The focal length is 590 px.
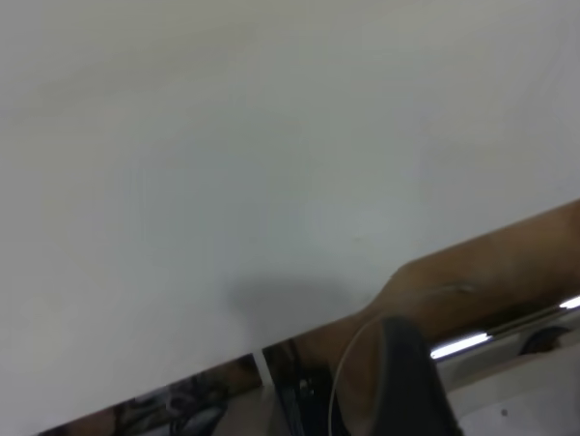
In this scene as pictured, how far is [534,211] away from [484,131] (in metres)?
0.08

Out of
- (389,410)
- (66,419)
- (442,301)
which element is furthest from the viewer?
(442,301)

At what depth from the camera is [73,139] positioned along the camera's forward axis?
1.619 feet

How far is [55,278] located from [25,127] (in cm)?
12.8

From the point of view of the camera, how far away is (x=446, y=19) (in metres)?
0.49

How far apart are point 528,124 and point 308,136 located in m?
0.18

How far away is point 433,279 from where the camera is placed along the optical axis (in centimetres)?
131.4

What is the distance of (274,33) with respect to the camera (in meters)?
0.49

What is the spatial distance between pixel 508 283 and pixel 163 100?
3.390ft

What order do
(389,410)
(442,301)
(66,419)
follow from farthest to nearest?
(442,301) > (66,419) > (389,410)

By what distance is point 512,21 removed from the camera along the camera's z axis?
49.0 cm

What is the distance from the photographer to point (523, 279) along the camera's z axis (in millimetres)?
1309

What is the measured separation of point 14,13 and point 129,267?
233mm

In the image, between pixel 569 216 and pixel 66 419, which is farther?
pixel 569 216

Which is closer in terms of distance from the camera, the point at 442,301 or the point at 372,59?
the point at 372,59

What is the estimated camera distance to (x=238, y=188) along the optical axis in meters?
0.49

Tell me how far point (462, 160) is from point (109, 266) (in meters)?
0.30

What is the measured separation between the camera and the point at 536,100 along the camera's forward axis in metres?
0.49

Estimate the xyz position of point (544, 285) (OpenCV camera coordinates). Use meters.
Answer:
(0.562, 0.149, 1.307)

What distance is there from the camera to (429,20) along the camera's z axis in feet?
1.61

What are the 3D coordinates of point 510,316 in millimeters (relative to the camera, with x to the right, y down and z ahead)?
(486, 217, 1303)

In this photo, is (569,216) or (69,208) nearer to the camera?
(69,208)

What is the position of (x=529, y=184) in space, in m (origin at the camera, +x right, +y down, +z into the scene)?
(0.195, -0.028, 0.483)
